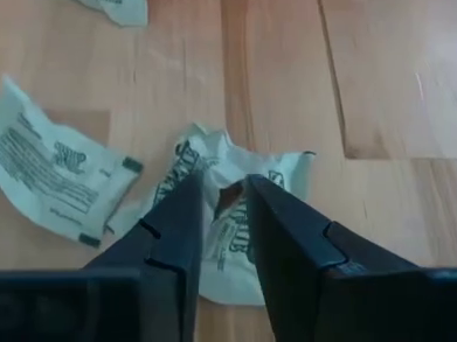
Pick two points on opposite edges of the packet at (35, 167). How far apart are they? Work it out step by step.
Real span ≈ 3.0 cm
Edges: (12, 204), (62, 126)
Span in the image = √((62 - 12)² + (204 - 126)²) = 93 px
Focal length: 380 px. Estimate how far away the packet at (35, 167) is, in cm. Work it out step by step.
Distance = focal length · real span / span in the image = 380 · 3.0 / 93 = 12.3 cm
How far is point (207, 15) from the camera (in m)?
0.16
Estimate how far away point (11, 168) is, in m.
0.12
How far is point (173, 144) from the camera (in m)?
0.14
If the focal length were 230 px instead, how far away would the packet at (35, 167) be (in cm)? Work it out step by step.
Distance = focal length · real span / span in the image = 230 · 3.0 / 93 = 7.4 cm
